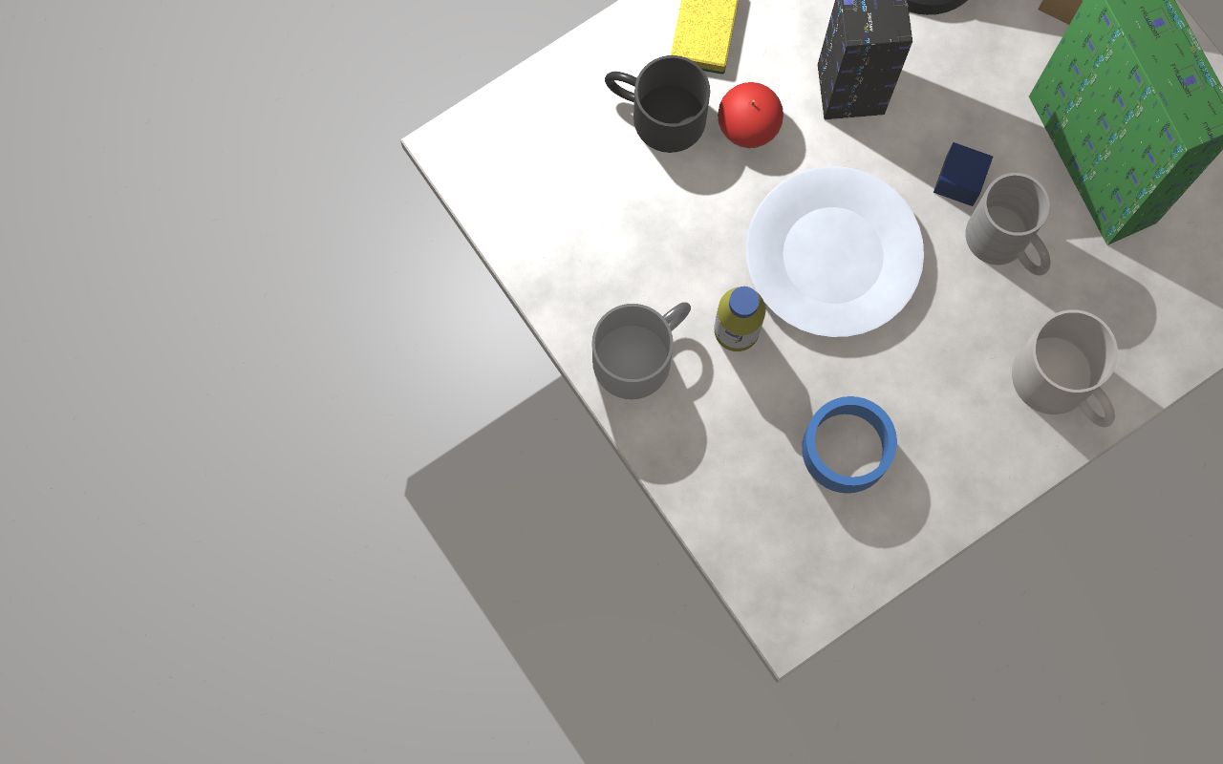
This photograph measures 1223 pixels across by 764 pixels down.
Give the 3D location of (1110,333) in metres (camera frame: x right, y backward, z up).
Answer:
(0.506, -2.042, 0.049)

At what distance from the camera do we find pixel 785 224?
2.17m

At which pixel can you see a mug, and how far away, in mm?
(1068,363), 2141 mm

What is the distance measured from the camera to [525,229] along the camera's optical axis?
7.141 ft

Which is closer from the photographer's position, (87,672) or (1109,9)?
(1109,9)

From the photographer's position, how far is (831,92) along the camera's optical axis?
2.13 meters

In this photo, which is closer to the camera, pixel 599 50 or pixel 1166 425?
pixel 599 50

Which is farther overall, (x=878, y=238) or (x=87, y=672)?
(x=87, y=672)

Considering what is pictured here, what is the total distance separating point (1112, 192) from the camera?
82.45 inches

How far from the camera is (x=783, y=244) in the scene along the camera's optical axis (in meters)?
2.17

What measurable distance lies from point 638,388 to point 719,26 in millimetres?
422

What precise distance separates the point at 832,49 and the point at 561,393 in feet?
2.66

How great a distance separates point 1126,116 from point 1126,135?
0.086 ft

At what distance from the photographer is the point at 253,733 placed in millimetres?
2652

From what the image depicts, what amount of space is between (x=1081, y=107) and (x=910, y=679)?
904 millimetres

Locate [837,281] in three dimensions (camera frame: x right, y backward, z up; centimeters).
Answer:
(24.2, -216.1, 10.8)

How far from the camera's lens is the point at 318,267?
2793 millimetres

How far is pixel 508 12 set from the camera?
287.8 cm
